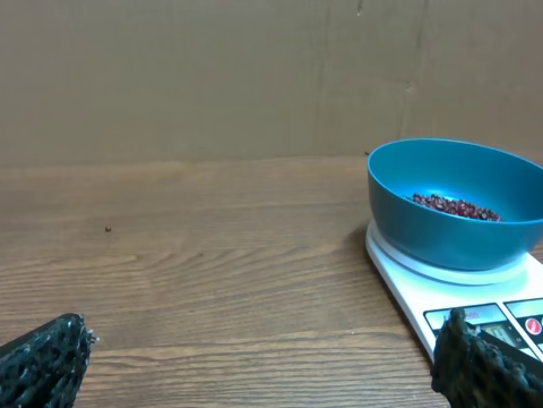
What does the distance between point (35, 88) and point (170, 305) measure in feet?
1.344

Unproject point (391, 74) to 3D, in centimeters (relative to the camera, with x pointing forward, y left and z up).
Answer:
(57.6, -18.9, 20.3)

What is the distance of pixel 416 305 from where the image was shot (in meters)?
0.303

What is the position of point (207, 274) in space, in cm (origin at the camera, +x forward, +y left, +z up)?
(36.2, 6.3, -7.0)

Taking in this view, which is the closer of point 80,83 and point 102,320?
point 102,320

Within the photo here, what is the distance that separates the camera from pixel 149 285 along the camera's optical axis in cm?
34.8

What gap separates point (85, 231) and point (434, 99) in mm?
556

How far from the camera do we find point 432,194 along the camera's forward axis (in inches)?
16.34

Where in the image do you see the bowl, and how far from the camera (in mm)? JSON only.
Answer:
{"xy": [459, 232], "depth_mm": 277}

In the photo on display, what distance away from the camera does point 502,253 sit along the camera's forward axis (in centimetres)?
28.8

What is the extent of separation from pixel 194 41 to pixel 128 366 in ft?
1.408

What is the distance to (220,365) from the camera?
10.84 inches

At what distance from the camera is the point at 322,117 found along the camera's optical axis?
0.597m

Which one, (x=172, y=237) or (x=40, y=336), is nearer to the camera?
(x=40, y=336)

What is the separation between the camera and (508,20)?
55.5 centimetres

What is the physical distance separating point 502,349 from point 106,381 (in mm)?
268

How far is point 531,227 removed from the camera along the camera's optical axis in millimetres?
268

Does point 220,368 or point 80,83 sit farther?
point 80,83
